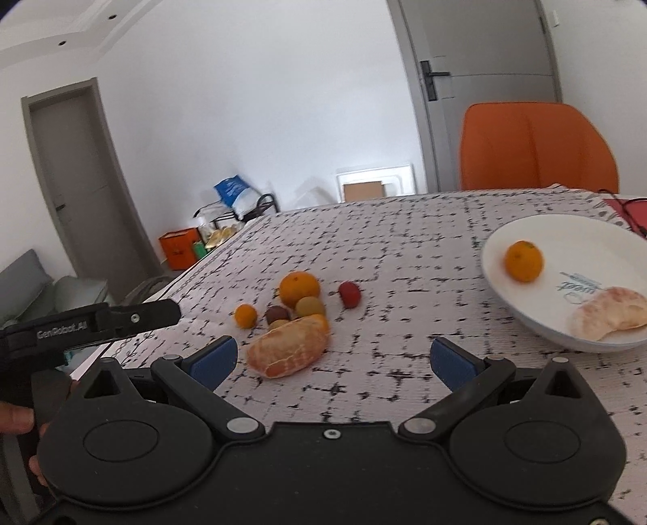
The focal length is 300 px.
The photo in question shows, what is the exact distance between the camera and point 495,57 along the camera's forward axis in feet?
3.743

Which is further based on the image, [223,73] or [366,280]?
[223,73]

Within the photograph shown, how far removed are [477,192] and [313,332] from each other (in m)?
0.413

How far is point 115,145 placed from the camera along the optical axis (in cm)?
215.5

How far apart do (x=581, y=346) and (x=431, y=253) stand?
8.19 inches

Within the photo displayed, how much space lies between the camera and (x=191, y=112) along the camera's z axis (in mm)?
1841

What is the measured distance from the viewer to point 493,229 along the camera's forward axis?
34.8 centimetres

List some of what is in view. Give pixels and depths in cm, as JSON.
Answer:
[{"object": "small round tangerine", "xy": [523, 261], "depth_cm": 23.2}]

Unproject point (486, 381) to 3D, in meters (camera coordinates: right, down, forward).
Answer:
(0.043, 0.032, 0.072)

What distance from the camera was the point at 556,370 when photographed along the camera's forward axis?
6.8 cm

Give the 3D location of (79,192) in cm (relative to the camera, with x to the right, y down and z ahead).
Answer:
(-205.7, -60.4, 176.3)

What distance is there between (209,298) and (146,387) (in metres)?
0.307

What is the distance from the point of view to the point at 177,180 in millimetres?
2189

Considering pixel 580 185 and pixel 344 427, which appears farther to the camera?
pixel 580 185

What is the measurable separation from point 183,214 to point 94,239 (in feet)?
2.771

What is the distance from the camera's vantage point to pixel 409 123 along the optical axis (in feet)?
4.967

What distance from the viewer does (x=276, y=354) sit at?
22.7cm

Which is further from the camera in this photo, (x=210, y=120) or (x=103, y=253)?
(x=103, y=253)
